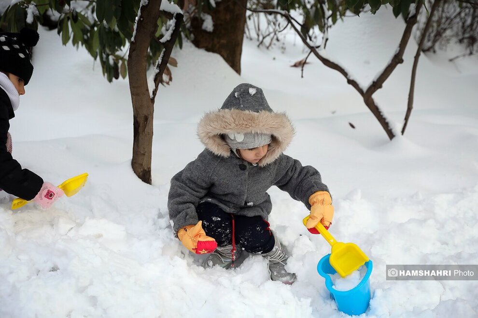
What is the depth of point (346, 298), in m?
1.09
